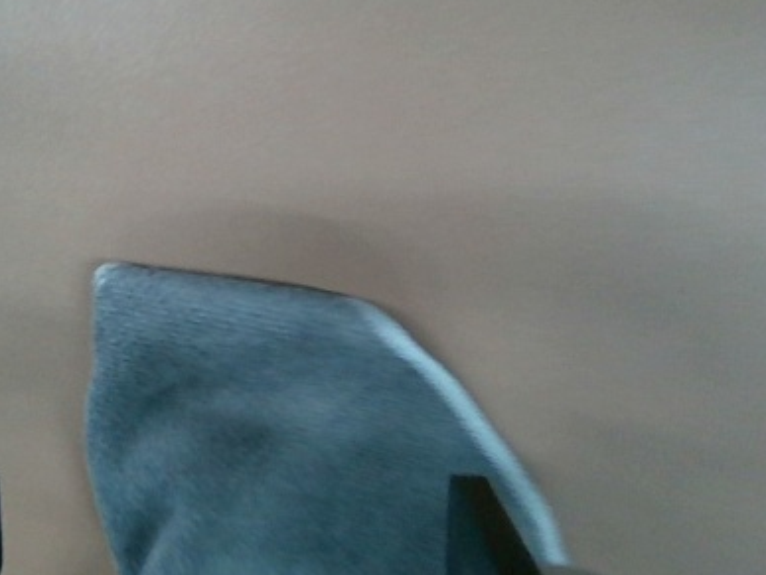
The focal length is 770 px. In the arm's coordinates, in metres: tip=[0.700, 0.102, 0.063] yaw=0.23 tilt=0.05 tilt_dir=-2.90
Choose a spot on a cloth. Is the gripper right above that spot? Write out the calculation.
Cloth: at (279, 439)
Spot straight below the gripper: (252, 395)
Error right in the picture ≈ 0.008 m
Error up in the picture ≈ -0.013 m
Picture right, in the arm's axes = (cos(yaw), sin(yaw)) = (cos(0.23), sin(0.23)) = (0.974, 0.228)
Picture up, in the arm's axes = (-sin(yaw), cos(yaw)) = (-0.228, 0.974)
Move = error right · picture right + error up · picture up = 0.008 · (0.974, 0.228) + (-0.013) · (-0.228, 0.974) = (0.011, -0.011) m
Target = tip + move = (0.700, 0.102) + (0.011, -0.011) = (0.711, 0.091) m
Length of the move = √(0.011² + (-0.011)²) = 0.016 m
Lined up (within 0.02 m)? 0.016 < 0.02, so yes
